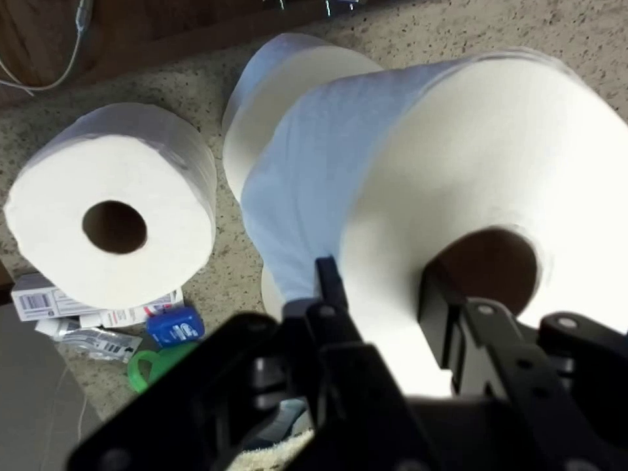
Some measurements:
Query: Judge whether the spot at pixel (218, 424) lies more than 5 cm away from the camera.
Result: yes
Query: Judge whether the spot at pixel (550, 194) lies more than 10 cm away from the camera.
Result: yes
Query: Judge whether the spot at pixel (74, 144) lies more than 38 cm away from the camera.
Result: no
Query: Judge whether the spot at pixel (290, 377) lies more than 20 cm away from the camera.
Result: no
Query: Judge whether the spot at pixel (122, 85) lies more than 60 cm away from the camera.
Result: no
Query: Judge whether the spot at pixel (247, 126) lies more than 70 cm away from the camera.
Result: no
